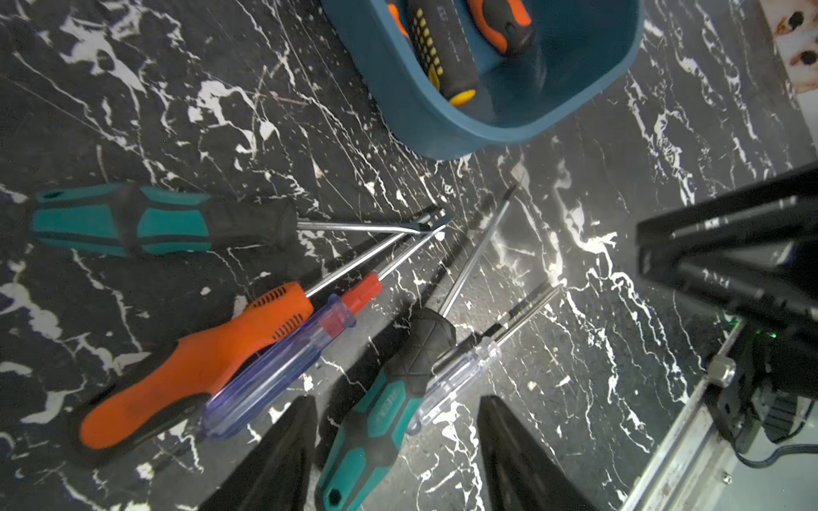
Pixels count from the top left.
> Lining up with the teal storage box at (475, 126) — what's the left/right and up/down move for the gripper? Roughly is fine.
3 centimetres right, 8 centimetres up
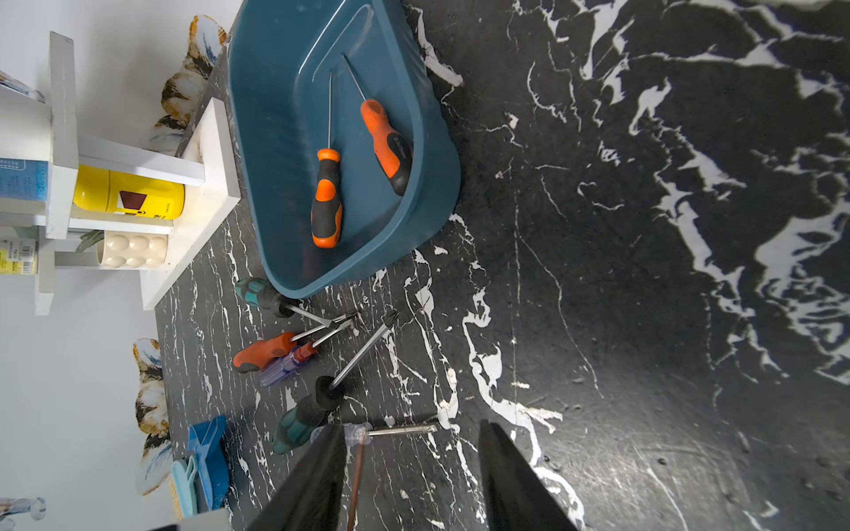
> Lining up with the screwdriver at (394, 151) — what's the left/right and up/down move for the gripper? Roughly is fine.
1 centimetre left, 6 centimetres up
